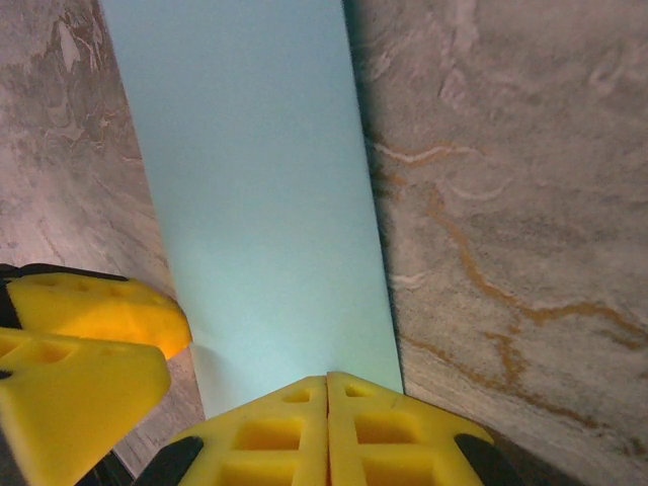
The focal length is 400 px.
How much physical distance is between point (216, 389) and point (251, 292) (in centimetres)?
6.0

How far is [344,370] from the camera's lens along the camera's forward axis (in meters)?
0.088

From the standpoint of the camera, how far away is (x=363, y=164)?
68mm

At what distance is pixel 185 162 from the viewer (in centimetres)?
11.4

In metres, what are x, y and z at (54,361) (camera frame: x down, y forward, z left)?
(0.032, 0.106, 0.074)

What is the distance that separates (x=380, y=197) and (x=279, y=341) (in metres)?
0.053

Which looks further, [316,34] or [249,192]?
[249,192]

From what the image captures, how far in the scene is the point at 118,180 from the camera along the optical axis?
6.33 inches

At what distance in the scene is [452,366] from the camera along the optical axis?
6.8cm

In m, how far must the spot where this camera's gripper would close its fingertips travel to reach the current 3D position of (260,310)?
0.029

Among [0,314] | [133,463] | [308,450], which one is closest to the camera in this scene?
[308,450]

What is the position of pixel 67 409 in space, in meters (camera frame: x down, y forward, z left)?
(0.040, 0.095, 0.063)

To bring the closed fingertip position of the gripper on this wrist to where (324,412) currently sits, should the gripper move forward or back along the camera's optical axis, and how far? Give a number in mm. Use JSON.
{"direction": "back", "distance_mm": 21}

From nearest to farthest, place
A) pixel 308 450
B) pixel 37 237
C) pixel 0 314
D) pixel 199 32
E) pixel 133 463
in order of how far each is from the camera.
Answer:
pixel 308 450
pixel 199 32
pixel 0 314
pixel 133 463
pixel 37 237

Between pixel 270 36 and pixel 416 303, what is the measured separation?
57 mm

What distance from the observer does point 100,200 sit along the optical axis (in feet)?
0.608

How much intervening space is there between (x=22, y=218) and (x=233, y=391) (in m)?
0.373

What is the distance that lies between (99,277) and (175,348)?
0.045 metres

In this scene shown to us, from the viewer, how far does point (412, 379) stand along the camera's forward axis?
75 millimetres

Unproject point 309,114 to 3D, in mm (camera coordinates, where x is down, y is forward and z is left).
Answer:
(-24, 74, 3)

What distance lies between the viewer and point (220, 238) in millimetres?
112

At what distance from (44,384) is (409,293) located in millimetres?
87

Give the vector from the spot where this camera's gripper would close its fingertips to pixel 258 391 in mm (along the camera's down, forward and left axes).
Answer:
(10, 28, 22)

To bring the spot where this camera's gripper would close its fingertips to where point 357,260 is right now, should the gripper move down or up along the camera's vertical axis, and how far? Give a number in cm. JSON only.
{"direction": "up", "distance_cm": 3.2}

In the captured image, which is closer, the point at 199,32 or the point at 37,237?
the point at 199,32

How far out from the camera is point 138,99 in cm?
12.5
